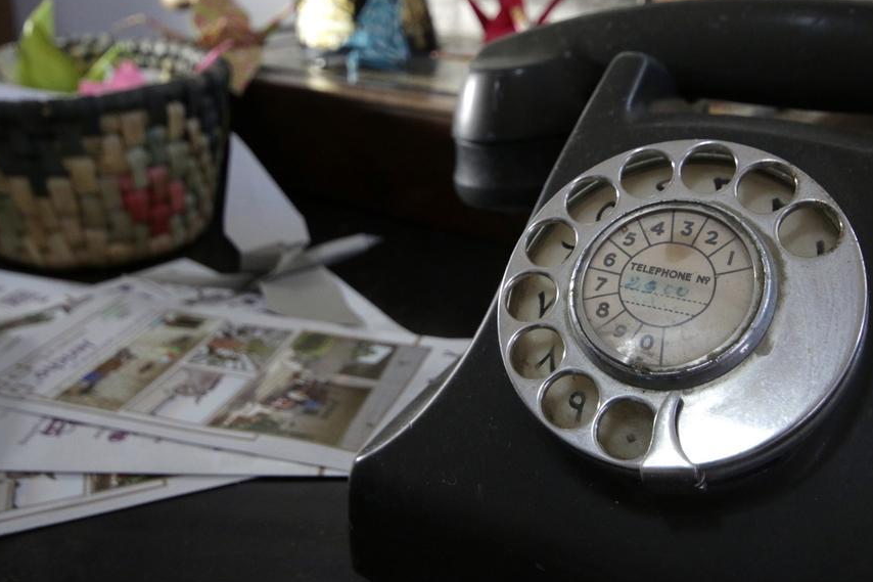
<question>Camera distance of the dial finger hole seen at 810,229? Answer in centimetres. A rough figure will do.</question>
<answer>27</answer>
<question>is the dial finger hole seen at 810,229 thinner than 3 centimetres across
Write 1 for yes and 0 for no.</question>
<answer>1</answer>
